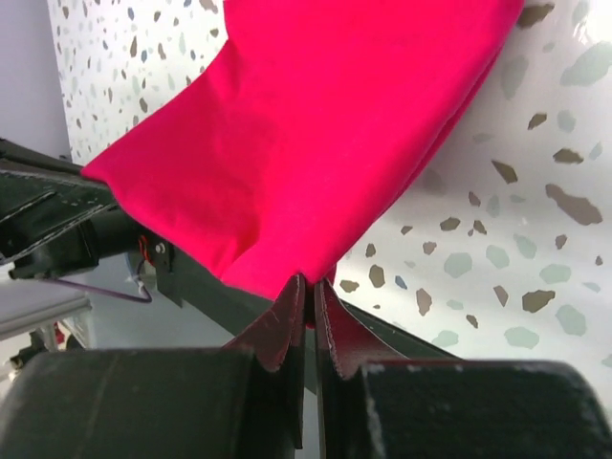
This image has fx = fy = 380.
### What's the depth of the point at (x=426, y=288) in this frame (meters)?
0.269

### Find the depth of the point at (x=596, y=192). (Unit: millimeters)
191

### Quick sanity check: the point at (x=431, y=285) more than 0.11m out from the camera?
yes

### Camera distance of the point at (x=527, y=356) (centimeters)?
3.3

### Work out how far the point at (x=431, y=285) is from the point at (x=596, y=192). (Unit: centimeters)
11.3

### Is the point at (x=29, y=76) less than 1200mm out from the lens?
yes

